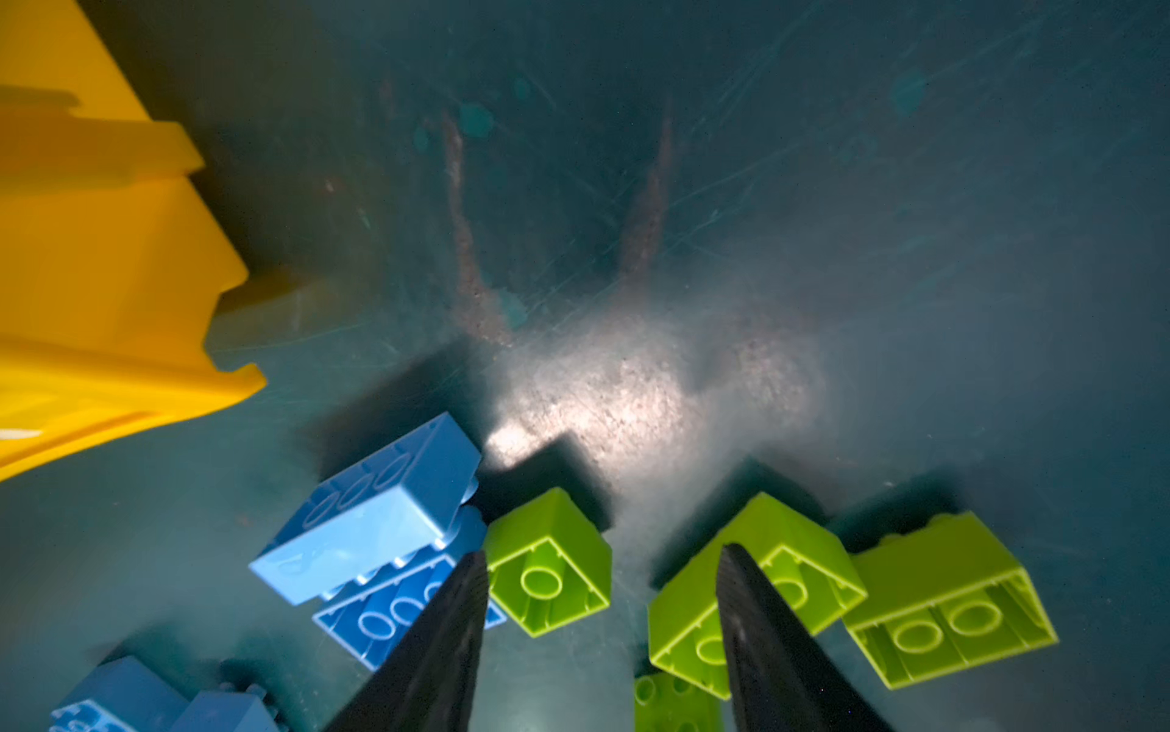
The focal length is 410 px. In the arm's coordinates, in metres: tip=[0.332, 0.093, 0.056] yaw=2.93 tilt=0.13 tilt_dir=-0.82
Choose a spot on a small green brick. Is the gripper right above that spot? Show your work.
Small green brick: pixel (547, 565)
Going straight down, the gripper lands at: (596, 450)
Error right in the image ~ -0.012 m
Error up in the image ~ -0.024 m
Image right, in the arm's axes = (cos(yaw), sin(yaw)) = (cos(2.93), sin(2.93)) = (-0.978, 0.210)
Image up, in the arm's axes = (-sin(yaw), cos(yaw)) = (-0.210, -0.978)
Move = error right * image right + error up * image up = -0.012 * (-0.978, 0.210) + (-0.024) * (-0.210, -0.978) = (0.017, 0.021) m
Goal = tip + move = (0.332, 0.093) + (0.017, 0.021) = (0.349, 0.114) m
Length of the move = sqrt(0.017**2 + 0.021**2) = 0.027 m
Lined up (within 0.02 m)? 0.027 >= 0.02, so no
